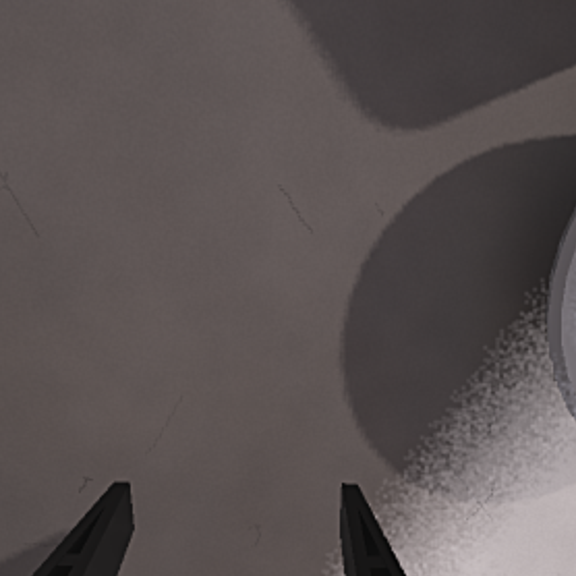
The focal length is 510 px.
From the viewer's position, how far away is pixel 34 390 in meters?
0.121

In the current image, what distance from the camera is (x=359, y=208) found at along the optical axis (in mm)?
120

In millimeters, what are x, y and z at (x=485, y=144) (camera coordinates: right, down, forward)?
(46, -34, 120)

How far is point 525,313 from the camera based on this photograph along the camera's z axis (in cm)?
13.3

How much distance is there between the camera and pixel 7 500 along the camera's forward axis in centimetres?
12.8

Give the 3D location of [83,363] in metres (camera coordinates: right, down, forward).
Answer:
(-0.048, 0.018, 0.121)

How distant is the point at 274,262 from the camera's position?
0.397 feet

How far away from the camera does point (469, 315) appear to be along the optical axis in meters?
0.131

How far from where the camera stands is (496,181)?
0.404 feet

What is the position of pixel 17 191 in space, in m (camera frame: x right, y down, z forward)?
(-0.058, -0.020, 0.110)

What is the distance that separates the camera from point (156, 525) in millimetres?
135

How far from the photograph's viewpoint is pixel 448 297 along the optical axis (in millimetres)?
129
